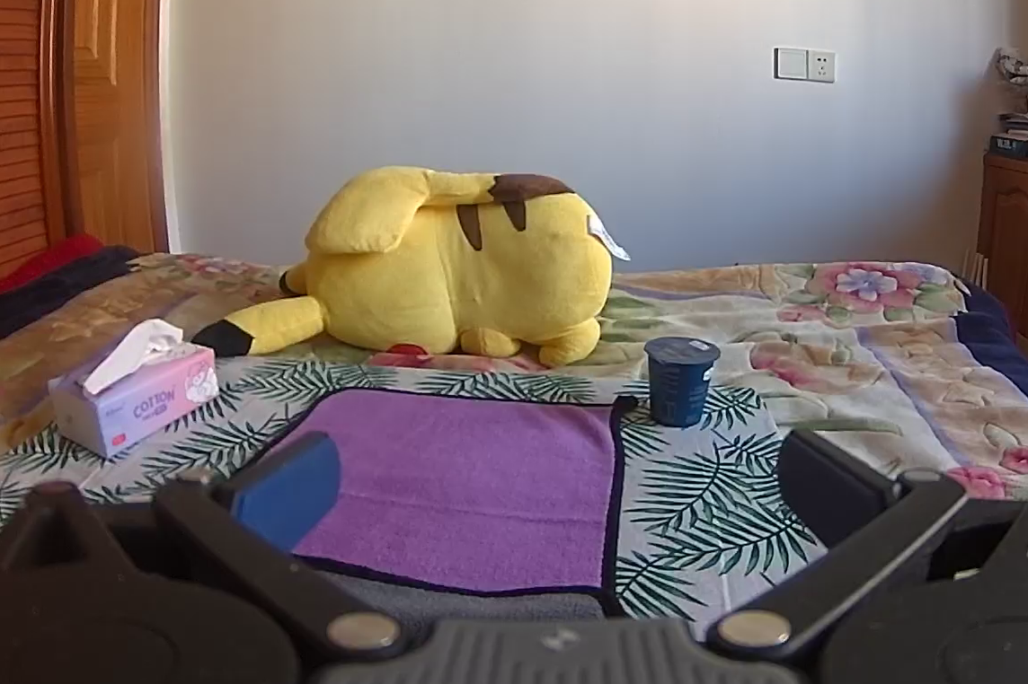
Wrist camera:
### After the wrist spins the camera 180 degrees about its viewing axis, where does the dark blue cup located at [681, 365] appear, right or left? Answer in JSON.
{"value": "left"}

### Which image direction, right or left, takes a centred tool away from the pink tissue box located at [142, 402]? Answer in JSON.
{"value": "right"}

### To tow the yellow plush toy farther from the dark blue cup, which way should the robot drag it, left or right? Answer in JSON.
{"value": "left"}

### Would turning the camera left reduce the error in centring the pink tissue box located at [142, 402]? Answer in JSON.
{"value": "yes"}

